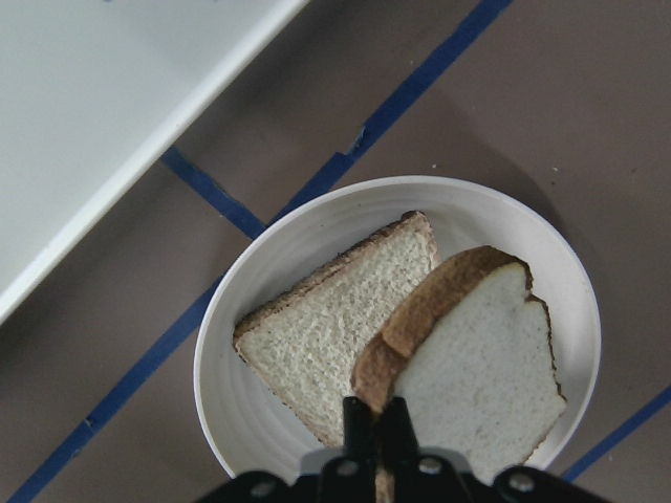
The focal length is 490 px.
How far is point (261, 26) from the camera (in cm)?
20.2
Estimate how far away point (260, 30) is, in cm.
20.2
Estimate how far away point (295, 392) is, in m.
0.24
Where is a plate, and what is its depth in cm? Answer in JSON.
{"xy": [253, 432], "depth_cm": 25.1}
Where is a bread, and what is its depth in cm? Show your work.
Location: (301, 341)
Edge pixels: (277, 395), (435, 243)
Size in pixels = sqrt((435 - 277)^2 + (395 - 243)^2) = 219 px
Actual size ≈ 10.5 cm
Distance = focal length * actual size / size in pixels = 490 * 10.5 / 219 = 23.5 cm
